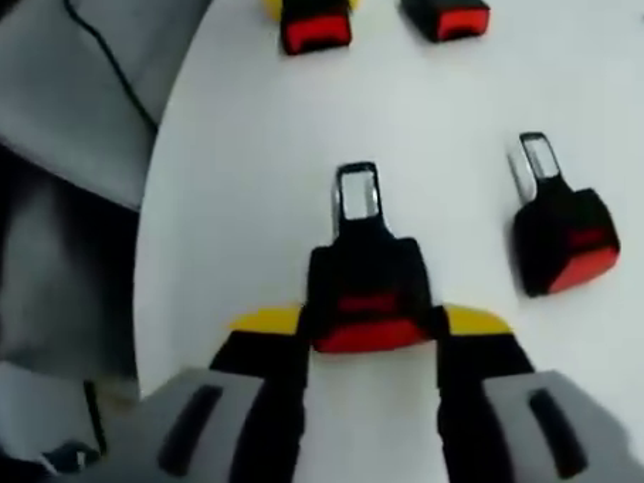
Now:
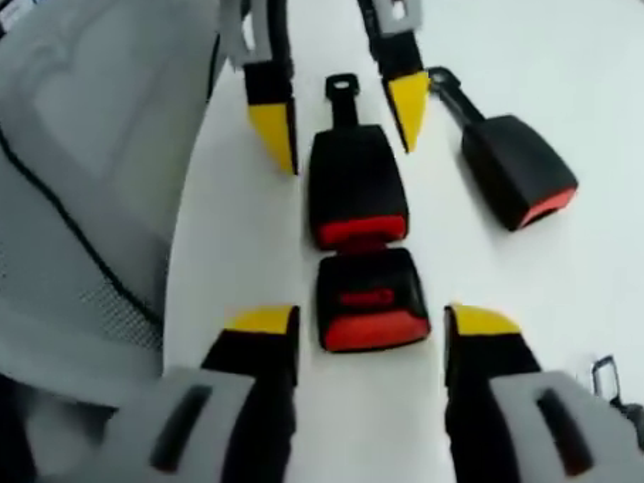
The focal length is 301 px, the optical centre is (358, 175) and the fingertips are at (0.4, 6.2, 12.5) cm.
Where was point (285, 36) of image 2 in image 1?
out of view
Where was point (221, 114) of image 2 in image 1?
out of view
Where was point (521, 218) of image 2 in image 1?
[437, 23]
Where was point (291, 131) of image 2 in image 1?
out of view
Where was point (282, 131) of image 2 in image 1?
out of view
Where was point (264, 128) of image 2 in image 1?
out of view
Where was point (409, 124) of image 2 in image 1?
out of view
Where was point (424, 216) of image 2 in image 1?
[369, 46]
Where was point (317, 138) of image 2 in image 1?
out of view
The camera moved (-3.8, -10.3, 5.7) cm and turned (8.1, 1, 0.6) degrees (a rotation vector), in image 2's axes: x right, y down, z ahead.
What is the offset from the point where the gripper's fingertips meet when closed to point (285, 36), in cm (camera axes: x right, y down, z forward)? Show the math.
Match in image 1: out of view, so can't triangulate
Depth ≈ 14.1 cm
Right of the camera ≈ -3.8 cm
Down from the camera ≈ -7.2 cm
From the fingertips = (right, down, depth) − fingertips = (-3.8, -7.2, 14.1) − (0.4, 6.2, 12.5) = (-4.2, -13.4, 1.6) cm
Between the fingers? no
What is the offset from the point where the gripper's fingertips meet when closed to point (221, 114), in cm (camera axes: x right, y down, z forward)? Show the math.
Match in image 1: out of view, so can't triangulate
Depth ≈ 24.6 cm
Right of the camera ≈ -12.2 cm
Down from the camera ≈ -5.5 cm
From the fingertips = (right, down, depth) − fingertips = (-12.2, -5.5, 24.6) − (0.4, 6.2, 12.5) = (-12.6, -11.7, 12.1) cm
Between the fingers? no
